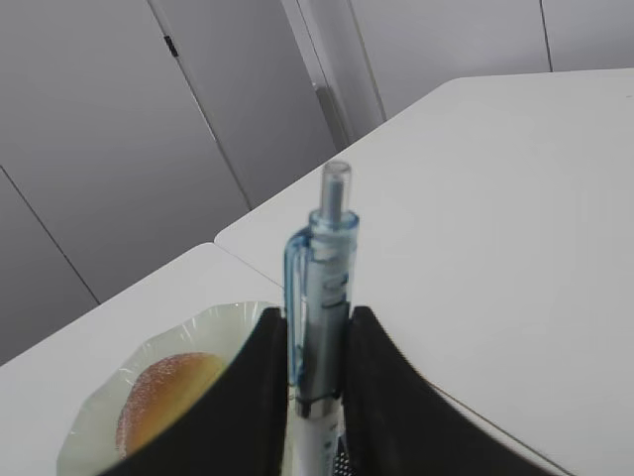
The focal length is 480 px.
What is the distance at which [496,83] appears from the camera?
2.991 feet

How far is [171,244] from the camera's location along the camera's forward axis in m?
1.21

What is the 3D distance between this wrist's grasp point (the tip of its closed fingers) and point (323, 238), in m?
0.03

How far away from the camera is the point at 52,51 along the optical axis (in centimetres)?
99.9

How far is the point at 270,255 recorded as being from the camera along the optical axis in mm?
663

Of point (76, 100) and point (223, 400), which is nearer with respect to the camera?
point (223, 400)

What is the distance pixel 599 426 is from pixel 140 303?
0.57 metres

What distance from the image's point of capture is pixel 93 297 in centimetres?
115.2

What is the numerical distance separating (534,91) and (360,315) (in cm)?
81.5

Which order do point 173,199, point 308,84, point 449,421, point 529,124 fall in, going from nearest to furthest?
1. point 449,421
2. point 529,124
3. point 173,199
4. point 308,84

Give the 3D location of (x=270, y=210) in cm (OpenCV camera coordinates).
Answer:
(-8.0, -1.3, 80.2)

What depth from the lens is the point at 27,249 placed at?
106.1 cm

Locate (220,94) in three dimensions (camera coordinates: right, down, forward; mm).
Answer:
(-243, -304, 1196)

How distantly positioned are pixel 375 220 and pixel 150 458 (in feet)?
1.91

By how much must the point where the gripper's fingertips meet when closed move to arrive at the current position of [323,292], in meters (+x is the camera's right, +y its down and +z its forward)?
(0.002, -0.010, -0.017)

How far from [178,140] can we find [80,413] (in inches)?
32.80

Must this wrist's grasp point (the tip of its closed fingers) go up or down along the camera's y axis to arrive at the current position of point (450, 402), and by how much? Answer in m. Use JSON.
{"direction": "down", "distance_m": 0.110}

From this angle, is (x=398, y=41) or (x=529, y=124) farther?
(x=398, y=41)

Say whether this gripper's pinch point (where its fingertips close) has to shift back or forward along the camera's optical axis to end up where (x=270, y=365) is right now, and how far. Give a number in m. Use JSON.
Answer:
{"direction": "back", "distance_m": 0.033}

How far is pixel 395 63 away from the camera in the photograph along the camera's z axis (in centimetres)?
113.8

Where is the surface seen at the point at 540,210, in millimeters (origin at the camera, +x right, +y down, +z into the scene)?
(237, -9, 523)

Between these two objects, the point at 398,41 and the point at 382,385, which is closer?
the point at 382,385

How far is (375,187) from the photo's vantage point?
2.372 ft

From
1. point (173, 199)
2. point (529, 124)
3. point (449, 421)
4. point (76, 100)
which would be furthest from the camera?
point (173, 199)

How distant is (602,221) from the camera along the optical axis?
1.543 ft

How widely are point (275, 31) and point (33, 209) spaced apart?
711mm

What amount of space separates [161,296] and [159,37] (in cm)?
67.1
